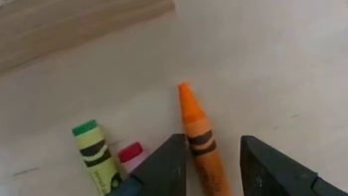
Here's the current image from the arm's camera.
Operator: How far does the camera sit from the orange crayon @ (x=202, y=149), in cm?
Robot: 10.8 cm
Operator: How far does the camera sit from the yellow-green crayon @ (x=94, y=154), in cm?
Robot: 10.7 cm
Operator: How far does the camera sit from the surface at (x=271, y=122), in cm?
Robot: 11.5 cm
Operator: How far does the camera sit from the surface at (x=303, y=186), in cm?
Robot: 6.9 cm
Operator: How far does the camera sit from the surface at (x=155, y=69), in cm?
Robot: 11.1 cm
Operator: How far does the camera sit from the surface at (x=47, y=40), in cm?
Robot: 10.9 cm
